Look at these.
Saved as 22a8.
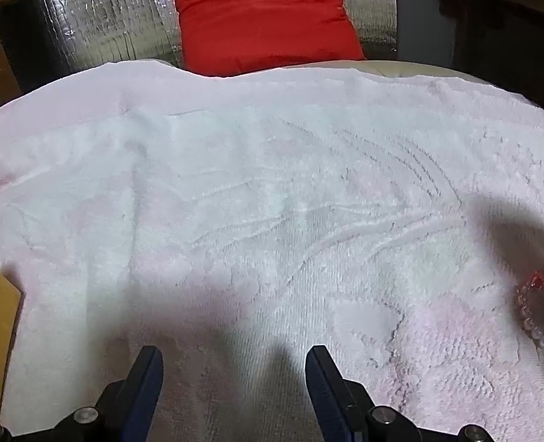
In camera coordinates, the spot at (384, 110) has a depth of fourteen inches.
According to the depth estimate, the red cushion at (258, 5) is twenty-five inches from the camera.
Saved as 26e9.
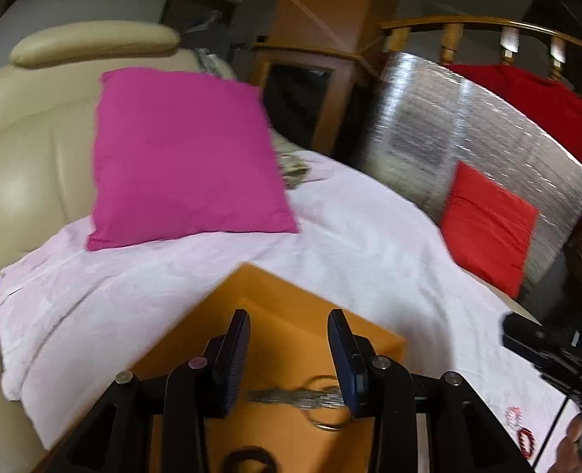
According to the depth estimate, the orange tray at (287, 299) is eleven inches from the camera.
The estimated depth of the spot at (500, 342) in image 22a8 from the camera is five inches.
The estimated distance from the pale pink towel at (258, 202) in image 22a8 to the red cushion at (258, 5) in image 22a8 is twenty-five inches.
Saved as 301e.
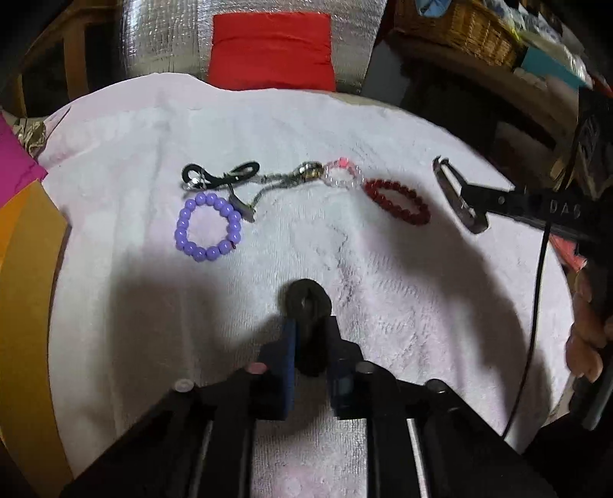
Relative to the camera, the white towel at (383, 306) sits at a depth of six inches.
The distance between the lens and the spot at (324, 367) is four inches.
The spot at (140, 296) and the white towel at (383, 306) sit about six inches from each other.
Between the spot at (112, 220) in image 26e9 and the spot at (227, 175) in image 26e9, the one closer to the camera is the spot at (112, 220) in image 26e9.
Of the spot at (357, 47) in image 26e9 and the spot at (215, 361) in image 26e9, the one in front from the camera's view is the spot at (215, 361) in image 26e9.
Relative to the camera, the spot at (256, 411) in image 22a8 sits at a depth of five inches.
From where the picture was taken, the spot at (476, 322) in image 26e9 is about fifteen inches away.
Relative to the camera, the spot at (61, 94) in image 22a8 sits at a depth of eighteen inches.
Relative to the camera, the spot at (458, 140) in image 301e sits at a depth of seventeen inches.
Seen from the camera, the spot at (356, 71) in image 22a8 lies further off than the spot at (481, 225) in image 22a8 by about eleven inches.
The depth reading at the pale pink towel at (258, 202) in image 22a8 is nine inches.
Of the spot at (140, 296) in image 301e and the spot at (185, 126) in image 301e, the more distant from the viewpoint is the spot at (185, 126) in image 301e.
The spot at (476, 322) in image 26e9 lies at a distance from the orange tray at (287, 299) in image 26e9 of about sixteen inches.
